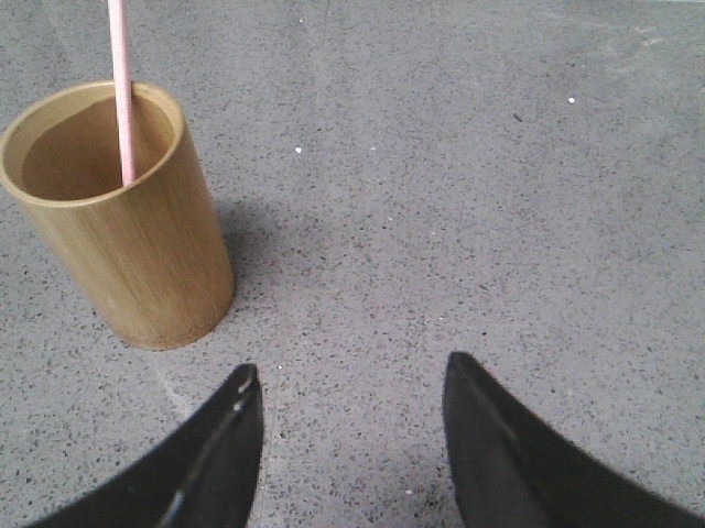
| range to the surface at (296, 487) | 27.4 cm |
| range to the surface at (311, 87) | 47.3 cm |
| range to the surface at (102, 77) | 47.9 cm |
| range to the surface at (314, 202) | 39.0 cm |
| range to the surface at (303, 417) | 29.5 cm |
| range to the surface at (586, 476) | 7.0 cm |
